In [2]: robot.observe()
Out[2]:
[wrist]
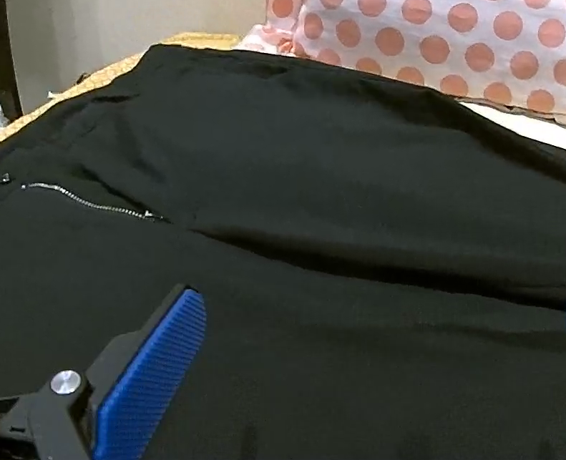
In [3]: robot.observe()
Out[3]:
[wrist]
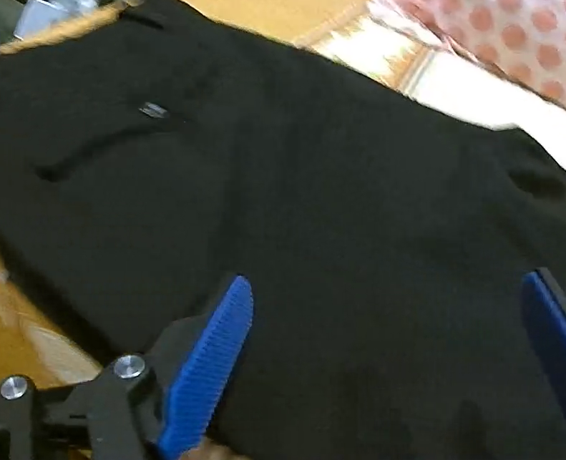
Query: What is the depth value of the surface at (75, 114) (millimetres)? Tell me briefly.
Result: Approximately 188 mm.
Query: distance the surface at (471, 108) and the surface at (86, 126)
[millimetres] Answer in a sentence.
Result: They're about 316 mm apart.
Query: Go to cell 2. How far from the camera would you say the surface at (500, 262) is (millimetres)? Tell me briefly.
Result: Estimated at 204 mm.
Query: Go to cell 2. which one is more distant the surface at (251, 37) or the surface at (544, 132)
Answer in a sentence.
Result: The more distant is the surface at (251, 37).
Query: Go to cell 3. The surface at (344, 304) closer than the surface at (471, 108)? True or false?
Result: true
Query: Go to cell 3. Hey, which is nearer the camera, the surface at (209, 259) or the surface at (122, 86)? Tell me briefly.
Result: Closer: the surface at (209, 259)
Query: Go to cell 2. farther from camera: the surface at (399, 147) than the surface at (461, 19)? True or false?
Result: false
